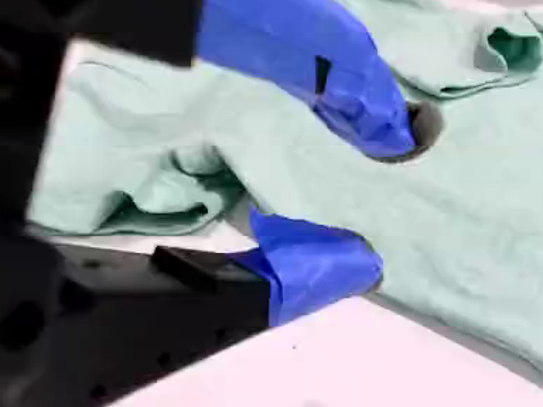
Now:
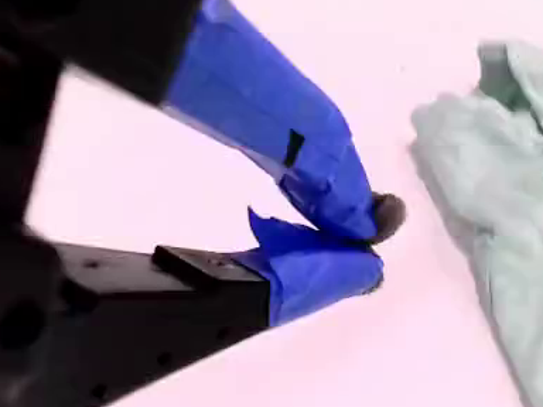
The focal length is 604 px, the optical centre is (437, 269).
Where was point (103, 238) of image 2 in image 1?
out of view
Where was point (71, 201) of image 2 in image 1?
out of view
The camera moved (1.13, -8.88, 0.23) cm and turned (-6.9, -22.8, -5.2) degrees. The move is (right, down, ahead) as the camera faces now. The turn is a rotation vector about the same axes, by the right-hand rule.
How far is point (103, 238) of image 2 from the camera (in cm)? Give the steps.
Same point in image 1: out of view, so can't triangulate
Depth ~ 28.1 cm
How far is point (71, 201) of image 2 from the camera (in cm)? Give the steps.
Same point in image 1: out of view, so can't triangulate
Depth ~ 30.2 cm
